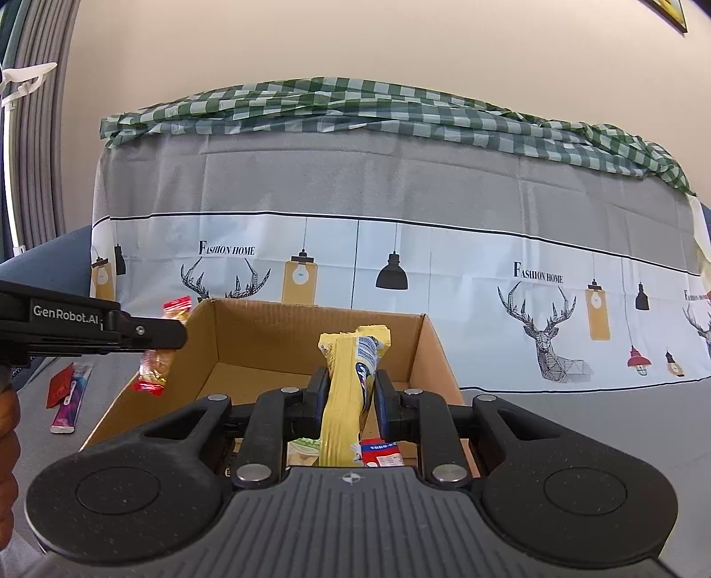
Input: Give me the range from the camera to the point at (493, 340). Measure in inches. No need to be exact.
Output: The camera is 22 in from the point at (493, 340).
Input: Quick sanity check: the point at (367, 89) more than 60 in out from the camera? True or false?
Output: false
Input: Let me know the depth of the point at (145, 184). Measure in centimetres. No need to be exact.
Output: About 59 cm.
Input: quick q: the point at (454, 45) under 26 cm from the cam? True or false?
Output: false
